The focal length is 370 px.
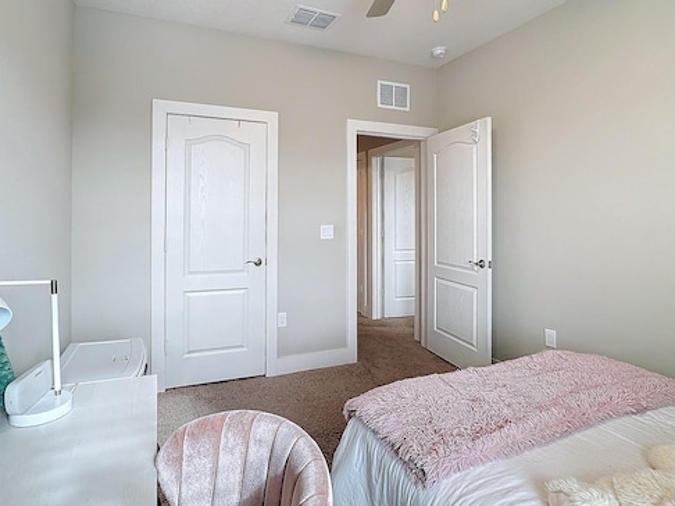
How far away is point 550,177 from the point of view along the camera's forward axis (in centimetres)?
268

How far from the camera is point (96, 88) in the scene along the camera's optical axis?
225cm

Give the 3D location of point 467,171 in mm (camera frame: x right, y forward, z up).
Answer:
(1019, 3012, 664)

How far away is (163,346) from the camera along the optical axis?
2.60 metres

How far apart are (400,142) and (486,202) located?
1.51 m

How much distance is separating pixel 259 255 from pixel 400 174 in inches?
104

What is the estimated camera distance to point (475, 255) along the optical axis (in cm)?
299

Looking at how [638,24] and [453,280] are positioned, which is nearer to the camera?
[638,24]

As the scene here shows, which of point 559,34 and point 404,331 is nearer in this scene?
point 559,34

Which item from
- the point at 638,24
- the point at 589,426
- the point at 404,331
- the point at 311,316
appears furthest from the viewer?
the point at 404,331

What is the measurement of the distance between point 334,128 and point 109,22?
1815mm

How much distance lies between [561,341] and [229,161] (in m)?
2.66

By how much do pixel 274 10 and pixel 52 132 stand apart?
1610 millimetres

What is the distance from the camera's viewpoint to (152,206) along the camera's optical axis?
249 centimetres

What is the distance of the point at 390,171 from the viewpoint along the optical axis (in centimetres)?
477

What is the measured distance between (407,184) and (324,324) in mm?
2487

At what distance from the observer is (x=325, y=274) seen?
316cm

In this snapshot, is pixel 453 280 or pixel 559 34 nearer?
pixel 559 34

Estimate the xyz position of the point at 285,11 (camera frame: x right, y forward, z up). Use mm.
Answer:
(-365, 2376, 1670)

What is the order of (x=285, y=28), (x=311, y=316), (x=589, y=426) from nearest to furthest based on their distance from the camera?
(x=589, y=426), (x=285, y=28), (x=311, y=316)

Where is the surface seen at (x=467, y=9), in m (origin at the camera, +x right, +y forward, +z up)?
(0.88, 2.48, 1.68)

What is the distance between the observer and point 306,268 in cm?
307

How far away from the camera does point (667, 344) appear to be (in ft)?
7.21
